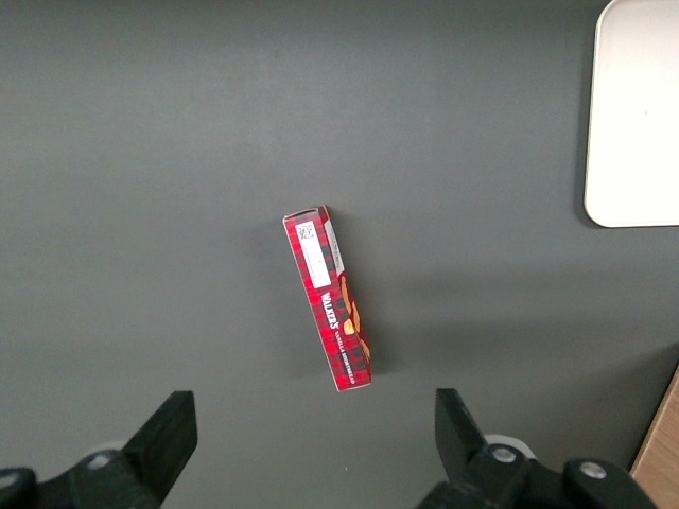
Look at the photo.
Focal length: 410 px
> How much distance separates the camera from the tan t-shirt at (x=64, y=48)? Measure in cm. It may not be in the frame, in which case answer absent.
absent
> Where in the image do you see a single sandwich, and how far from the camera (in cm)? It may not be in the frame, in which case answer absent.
absent
